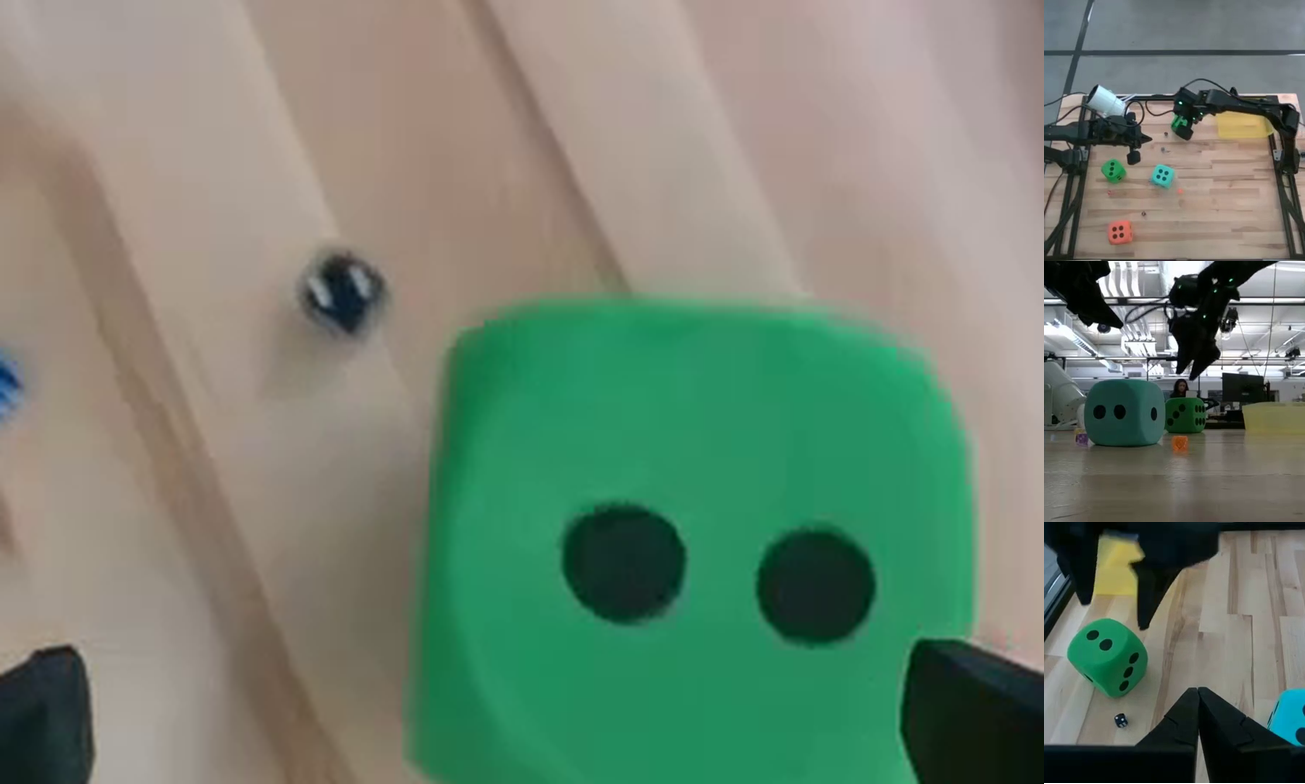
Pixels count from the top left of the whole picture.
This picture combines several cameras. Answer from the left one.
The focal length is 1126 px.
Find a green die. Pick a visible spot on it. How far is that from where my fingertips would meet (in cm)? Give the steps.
Where the fingertips would meet: pixel (533, 715), depth ≈ 10.9 cm
Green die: pixel (684, 572), depth ≈ 15.6 cm
Ahead = object depth − fingertip depth = 15.6 − 10.9 = 4.7 cm
Right of the fingertips ≈ 2.6 cm
Down from the fingertips ≈ -1.2 cm
Distance = √(ahead² + right² + down²) = √(4.7² + 2.6² + (-1.2)²) = 5.5 cm
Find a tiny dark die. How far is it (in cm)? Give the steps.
Position in the image: (338, 297)
Opposite edges: (312, 264), (374, 324)
Size in the image = √((374 − 312)² + (324 − 264)²) = 86 px
True size ≈ 1.7 cm
Distance = focal length × true size ÷ size in the image = 1126 × 1.7 ÷ 86 = 22.3 cm
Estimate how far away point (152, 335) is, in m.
0.239
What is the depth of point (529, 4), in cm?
24.3
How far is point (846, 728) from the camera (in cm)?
15.4
